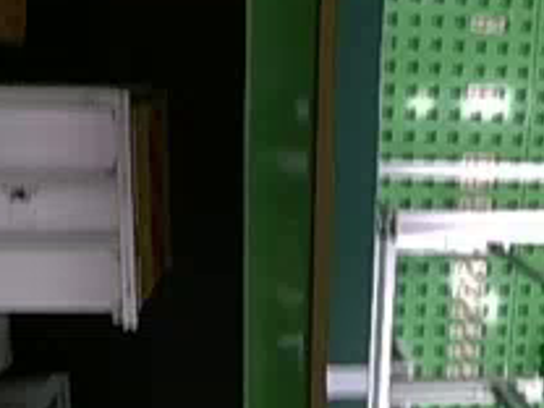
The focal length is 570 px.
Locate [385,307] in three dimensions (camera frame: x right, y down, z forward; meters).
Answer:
(0.084, 0.076, 0.410)

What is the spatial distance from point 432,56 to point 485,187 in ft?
1.030

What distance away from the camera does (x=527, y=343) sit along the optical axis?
4.239ft

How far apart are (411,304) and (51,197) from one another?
0.800 meters

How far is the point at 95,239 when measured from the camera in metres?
0.893

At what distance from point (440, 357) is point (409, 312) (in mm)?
137

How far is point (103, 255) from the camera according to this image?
89.7 centimetres

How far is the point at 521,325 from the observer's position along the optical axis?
1.285 metres

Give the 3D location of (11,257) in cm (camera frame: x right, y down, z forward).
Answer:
(-39.2, 8.1, 89.9)

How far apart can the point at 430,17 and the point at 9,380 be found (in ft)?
3.884

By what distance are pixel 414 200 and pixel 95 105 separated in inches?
27.90

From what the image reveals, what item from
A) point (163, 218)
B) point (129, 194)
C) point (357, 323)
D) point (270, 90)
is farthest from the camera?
point (163, 218)

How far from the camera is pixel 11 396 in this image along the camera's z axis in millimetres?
1187

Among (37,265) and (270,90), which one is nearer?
(270,90)

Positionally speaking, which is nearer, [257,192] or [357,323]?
[357,323]

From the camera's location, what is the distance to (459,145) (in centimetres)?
121.6

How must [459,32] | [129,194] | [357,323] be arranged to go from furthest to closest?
[459,32] → [129,194] → [357,323]

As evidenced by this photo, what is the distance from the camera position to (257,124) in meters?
0.477

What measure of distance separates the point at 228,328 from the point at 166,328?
0.469 feet

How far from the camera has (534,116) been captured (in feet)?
3.951

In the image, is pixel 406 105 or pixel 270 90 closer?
pixel 270 90

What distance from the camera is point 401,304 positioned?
1.277 meters

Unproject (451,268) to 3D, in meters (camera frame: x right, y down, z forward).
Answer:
(0.412, 0.147, 1.262)
